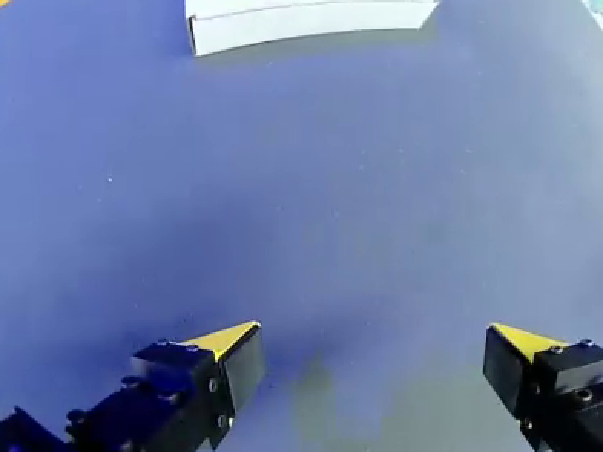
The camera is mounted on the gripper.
Prompt: Estimate how far from the lens the point at (333,160) is.
1: 33.7 centimetres 2: 20.3 centimetres
Response: 2

Prompt: Does the camera see the point at (214,437) at a greater distance than the point at (467,267)?
1: Yes 2: No
Response: 2

Prompt: Can you tell me whether the point at (500,131) or the point at (342,445) is closer to the camera?
1: the point at (500,131) 2: the point at (342,445)
Response: 2

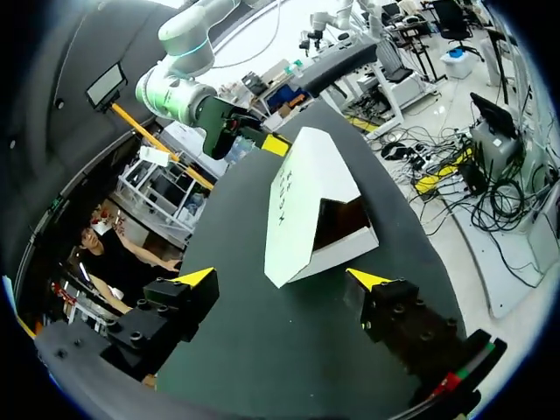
Prompt: Estimate how far from the lens the box located at (302,197) is.
1: 7.7 centimetres 2: 28.1 centimetres 3: 11.8 centimetres 4: 18.2 centimetres
Response: 4

Prompt: Does the camera see the point at (387,180) at a greater distance than the point at (170,188)?
1: No 2: Yes
Response: 1

Prompt: Can you tell me whether the point at (232,93) or the point at (166,141) is closer to the camera?
1: the point at (232,93) 2: the point at (166,141)
Response: 2

